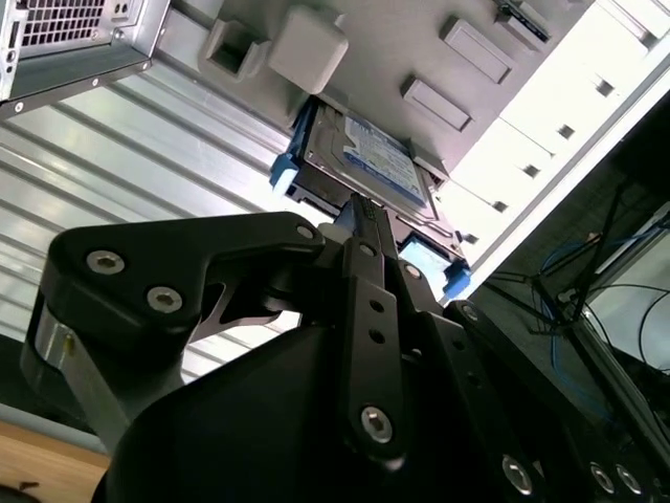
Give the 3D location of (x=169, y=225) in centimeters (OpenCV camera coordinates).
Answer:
(-3.6, -0.5, 9.2)

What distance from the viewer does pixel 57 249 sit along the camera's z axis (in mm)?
73

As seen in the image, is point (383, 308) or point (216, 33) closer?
point (383, 308)

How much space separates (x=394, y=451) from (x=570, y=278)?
4.817 ft

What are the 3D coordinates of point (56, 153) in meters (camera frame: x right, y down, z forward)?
(-0.241, -0.083, 0.356)

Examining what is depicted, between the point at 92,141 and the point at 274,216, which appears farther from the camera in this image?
the point at 92,141

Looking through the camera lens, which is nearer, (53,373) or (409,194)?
(53,373)

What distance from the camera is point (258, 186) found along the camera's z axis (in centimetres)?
36.7

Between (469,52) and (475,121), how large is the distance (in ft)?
0.171

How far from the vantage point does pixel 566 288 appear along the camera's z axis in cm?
134.2

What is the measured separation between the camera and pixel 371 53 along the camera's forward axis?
0.986 feet

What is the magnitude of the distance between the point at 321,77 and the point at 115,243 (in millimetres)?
133

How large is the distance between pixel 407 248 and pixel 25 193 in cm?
36.3

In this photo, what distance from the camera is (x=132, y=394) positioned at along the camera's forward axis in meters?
0.069

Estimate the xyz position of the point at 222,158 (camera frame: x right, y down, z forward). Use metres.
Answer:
(-0.095, -0.077, 0.354)

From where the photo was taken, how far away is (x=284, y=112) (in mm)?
329

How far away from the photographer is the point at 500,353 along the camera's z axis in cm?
10.4

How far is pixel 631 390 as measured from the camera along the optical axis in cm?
105.7

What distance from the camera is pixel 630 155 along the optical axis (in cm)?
113.8

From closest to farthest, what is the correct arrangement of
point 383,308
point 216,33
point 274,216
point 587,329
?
point 383,308 → point 274,216 → point 216,33 → point 587,329

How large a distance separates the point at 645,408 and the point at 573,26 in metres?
1.107

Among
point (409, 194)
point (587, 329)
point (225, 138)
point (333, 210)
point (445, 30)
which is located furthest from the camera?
point (587, 329)

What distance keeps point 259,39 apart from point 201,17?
53mm
